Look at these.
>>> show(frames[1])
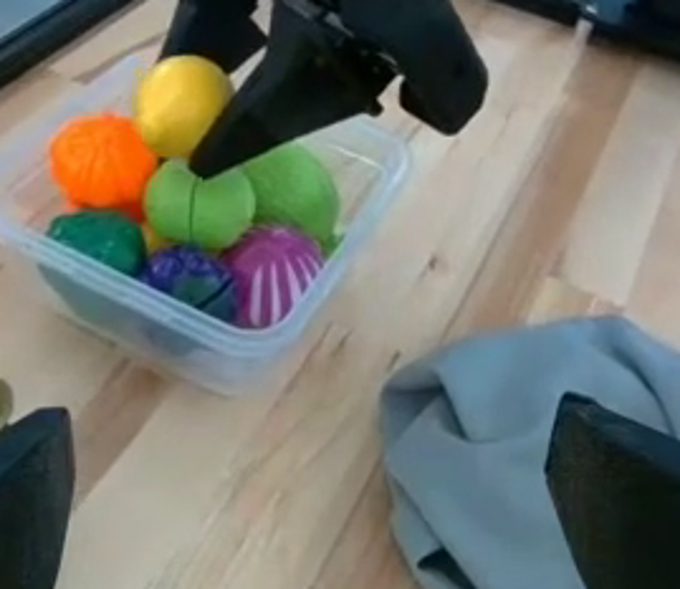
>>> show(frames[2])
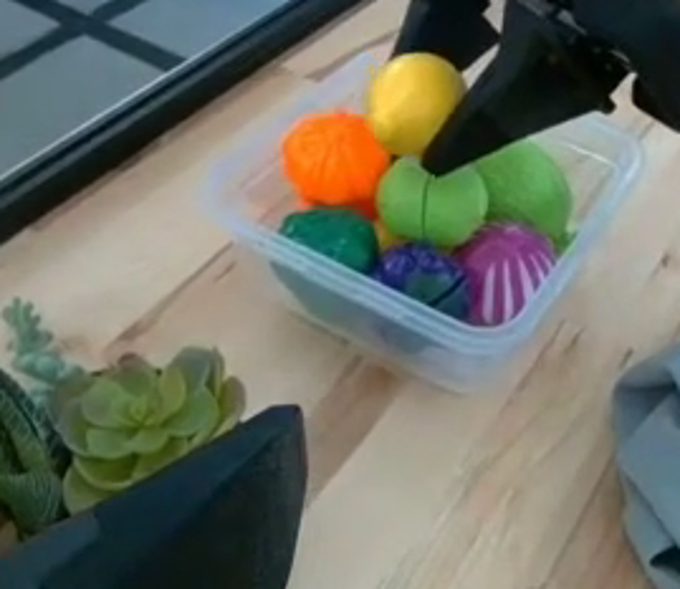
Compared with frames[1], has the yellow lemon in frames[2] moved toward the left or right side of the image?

right

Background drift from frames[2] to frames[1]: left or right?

left

